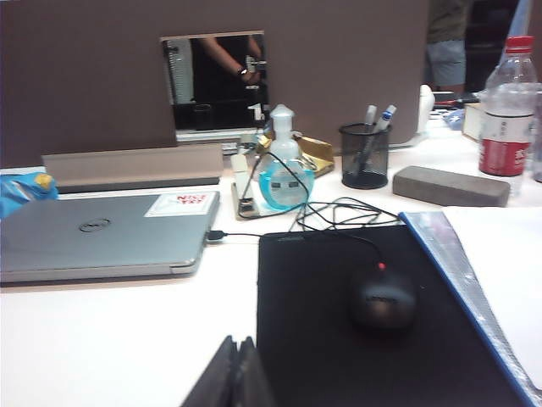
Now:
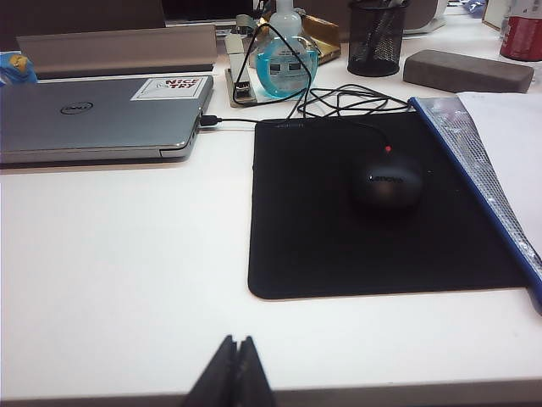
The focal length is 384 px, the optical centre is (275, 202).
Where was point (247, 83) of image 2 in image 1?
[251, 199]
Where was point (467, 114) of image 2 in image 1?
[452, 230]
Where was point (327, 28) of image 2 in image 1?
[321, 147]
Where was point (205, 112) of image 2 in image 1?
[212, 226]
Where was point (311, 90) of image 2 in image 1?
[309, 203]
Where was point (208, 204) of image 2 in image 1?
[215, 323]
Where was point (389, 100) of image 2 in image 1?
[381, 213]
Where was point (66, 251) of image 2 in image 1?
[79, 375]
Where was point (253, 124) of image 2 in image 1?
[257, 237]
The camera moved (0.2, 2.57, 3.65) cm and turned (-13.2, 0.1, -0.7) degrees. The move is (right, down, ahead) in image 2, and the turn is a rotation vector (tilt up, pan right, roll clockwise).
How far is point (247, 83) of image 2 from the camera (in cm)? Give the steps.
Match in image 1: (251, 199)
Lens distortion: small
Without the rotation = (251, 199) rotated by (13.2, -0.1, 0.7) degrees = (250, 108)
Parallax in y = 108 - 83 = 25 px
Pixels from centre = 108 - 202 = -94 px
Depth = (focal length · move down - pixels from centre · move ahead) / parallax = (384 · 2.57 - (-94) · 3.65) / 25 = (986.88 - (-343.1)) / 25 = 1329.98 / 25 = 53.2 cm
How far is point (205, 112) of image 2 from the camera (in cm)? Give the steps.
Match in image 1: (212, 226)
Lens distortion: small
Without the rotation = (212, 226) rotated by (13.2, -0.1, 0.7) degrees = (211, 136)
Parallax in y = 136 - 112 = 24 px
Pixels from centre = 136 - 202 = -66 px
Depth = (focal length · move down - pixels from centre · move ahead) / parallax = (384 · 2.57 - (-66) · 3.65) / 24 = (986.88 - (-240.9)) / 24 = 1227.78 / 24 = 51.2 cm
